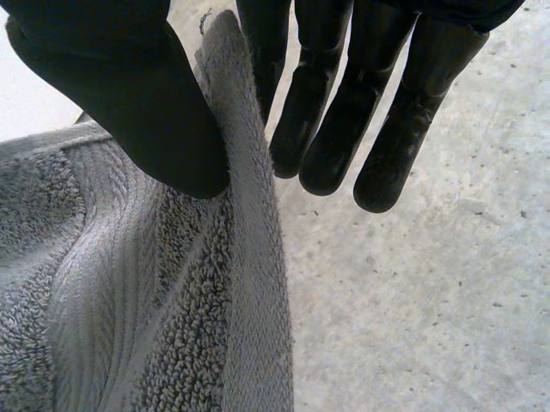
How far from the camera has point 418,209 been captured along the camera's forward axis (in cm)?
58.7

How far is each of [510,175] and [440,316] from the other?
26.3 cm

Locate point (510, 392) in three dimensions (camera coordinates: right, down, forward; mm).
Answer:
(348, 276, 489)

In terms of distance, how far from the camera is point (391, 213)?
1.964 ft

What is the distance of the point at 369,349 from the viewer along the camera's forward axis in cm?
55.3

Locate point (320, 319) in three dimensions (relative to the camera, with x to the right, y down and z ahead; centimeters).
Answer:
(8.3, 20.2, 58.6)

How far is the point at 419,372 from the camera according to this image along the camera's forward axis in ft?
1.726

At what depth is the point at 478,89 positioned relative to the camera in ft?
2.004

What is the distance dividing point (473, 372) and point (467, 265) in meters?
0.161

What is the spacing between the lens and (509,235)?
53.9 centimetres

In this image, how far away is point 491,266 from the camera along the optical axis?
21.07 inches

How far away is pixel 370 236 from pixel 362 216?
39 millimetres

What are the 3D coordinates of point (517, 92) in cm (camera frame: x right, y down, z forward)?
(43.4, -19.6, 59.1)

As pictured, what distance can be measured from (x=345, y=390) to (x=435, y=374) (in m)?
0.142

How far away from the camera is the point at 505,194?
555mm

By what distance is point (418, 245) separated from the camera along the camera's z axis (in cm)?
57.3

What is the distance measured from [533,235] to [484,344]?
188 mm

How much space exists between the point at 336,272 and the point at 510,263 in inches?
10.72
